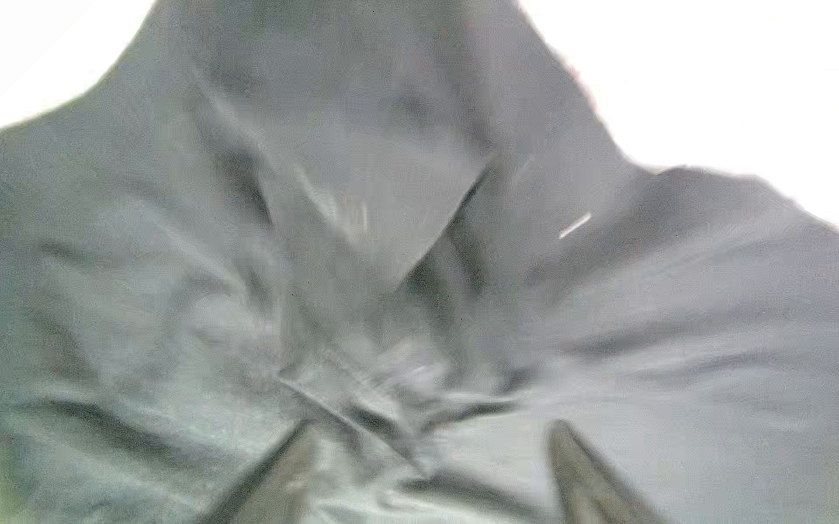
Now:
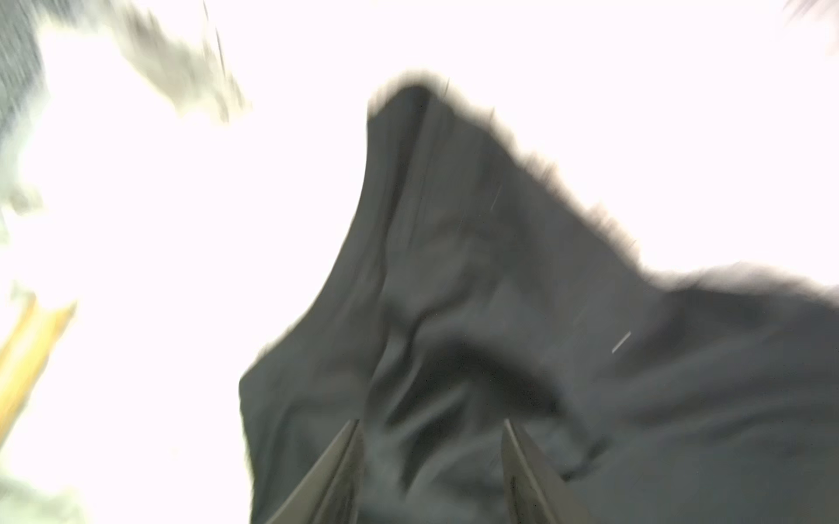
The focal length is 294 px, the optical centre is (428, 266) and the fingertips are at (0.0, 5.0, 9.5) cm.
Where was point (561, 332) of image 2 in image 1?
[496, 198]
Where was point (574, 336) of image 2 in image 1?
[513, 205]
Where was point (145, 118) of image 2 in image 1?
out of view
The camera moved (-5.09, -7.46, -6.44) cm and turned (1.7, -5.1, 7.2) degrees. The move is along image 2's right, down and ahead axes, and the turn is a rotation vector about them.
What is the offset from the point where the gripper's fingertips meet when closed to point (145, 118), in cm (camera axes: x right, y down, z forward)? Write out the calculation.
In image 1: out of view, so can't triangulate
Depth by eye ~ 18.2 cm
Right of the camera ~ -17.6 cm
Down from the camera ~ -8.6 cm
Offset = (right, down, depth) - fingertips = (-17.6, -8.6, 18.2) - (0.0, 5.0, 9.5) = (-17.6, -13.6, 8.7) cm
Between the fingers? no
